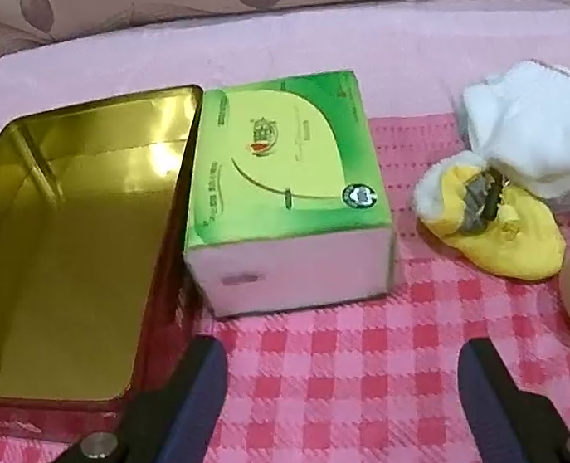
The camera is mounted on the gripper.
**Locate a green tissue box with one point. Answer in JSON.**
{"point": [284, 176]}

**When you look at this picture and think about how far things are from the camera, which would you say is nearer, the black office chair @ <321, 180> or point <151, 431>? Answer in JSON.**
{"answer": null}

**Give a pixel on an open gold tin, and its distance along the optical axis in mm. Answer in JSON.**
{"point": [43, 250], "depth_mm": 331}

